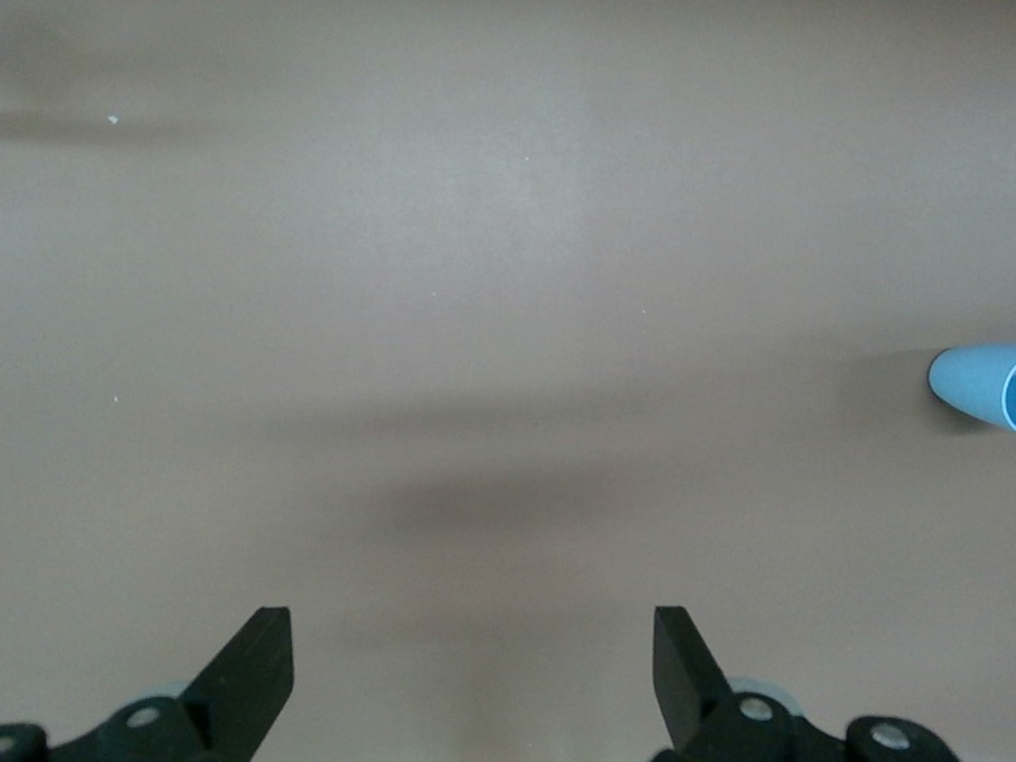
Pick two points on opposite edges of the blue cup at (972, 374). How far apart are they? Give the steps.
Real size ≈ 6.4 cm
Edge pixels: (972, 346), (972, 415)
Size in pixels = 415 − 346 = 69 px
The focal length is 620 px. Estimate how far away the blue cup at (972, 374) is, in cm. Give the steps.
Distance from the camera = focal length × real size ÷ size in pixels = 620 × 6.4 ÷ 69 = 57.5 cm
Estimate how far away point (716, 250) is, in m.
0.581
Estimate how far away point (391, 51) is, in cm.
53.5
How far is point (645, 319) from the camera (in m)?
0.591
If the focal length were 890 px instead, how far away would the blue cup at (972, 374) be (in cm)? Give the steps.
Distance from the camera = focal length × real size ÷ size in pixels = 890 × 6.4 ÷ 69 = 82.6 cm
